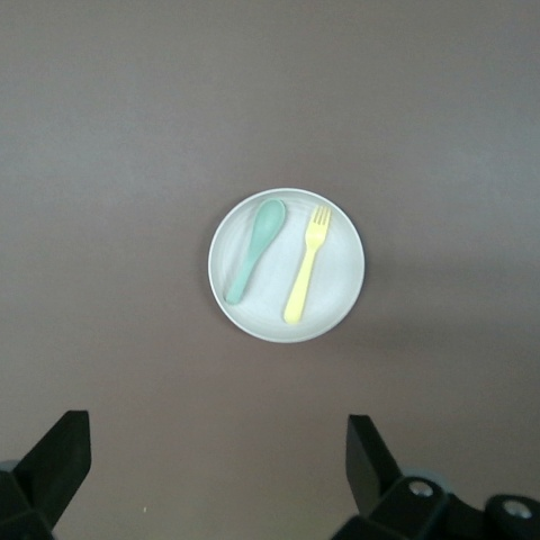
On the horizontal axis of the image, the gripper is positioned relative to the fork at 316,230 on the left.
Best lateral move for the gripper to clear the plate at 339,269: left.
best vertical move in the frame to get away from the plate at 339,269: down
